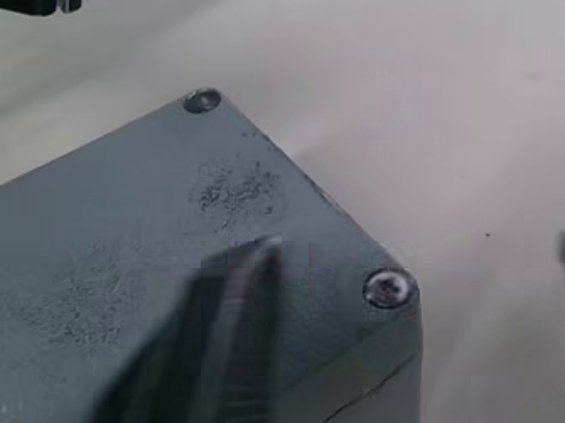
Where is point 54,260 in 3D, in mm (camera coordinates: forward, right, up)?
(124, -40, -9)

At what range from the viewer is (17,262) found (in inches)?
4.91

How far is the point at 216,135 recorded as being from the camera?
0.141 meters

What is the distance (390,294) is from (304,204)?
27 mm

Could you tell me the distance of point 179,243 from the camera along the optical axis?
12.1 centimetres

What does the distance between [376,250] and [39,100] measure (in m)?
0.187

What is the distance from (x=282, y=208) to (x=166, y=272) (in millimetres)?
24

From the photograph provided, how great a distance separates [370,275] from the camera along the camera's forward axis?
4.30 inches

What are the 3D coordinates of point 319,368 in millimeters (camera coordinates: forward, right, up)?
(95, 5, -23)

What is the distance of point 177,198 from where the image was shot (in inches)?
5.10

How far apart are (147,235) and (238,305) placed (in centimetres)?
4.0

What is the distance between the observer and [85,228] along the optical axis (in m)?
0.128

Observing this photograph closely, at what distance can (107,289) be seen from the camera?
0.384 feet

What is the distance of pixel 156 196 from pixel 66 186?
1.9 centimetres

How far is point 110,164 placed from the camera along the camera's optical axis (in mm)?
139

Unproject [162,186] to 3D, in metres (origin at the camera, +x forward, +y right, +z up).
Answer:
(0.132, -0.023, 0.005)

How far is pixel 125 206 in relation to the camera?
13.0cm
